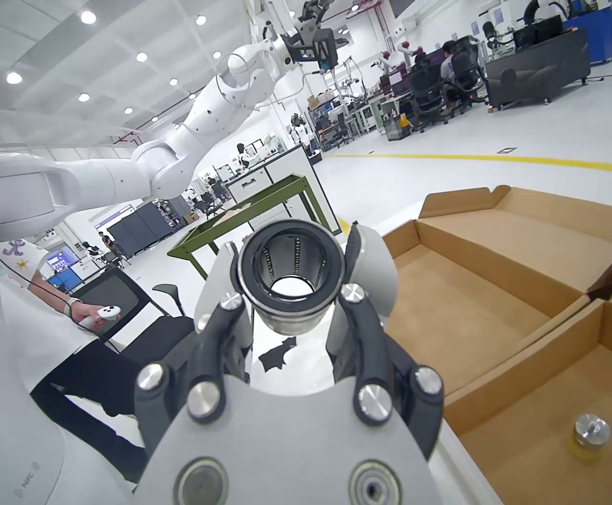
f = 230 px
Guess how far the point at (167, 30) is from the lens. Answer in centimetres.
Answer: It's about 387.7 cm away.
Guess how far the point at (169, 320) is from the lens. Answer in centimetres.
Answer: It's about 119.9 cm away.
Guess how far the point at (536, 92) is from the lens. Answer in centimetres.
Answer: It's about 219.6 cm away.
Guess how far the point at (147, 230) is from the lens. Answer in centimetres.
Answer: It's about 559.4 cm away.
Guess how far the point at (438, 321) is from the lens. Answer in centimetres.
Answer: It's about 34.8 cm away.
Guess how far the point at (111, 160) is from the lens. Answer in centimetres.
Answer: It's about 43.6 cm away.
